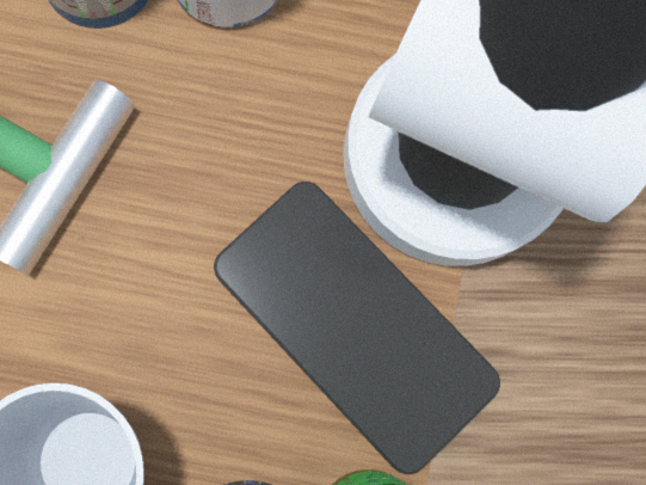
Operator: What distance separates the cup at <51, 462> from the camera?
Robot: approximately 18.7 inches
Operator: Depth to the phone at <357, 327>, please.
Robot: approximately 19.4 inches
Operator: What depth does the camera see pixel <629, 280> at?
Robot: approximately 20.5 inches
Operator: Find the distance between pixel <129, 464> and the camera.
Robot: approximately 18.8 inches
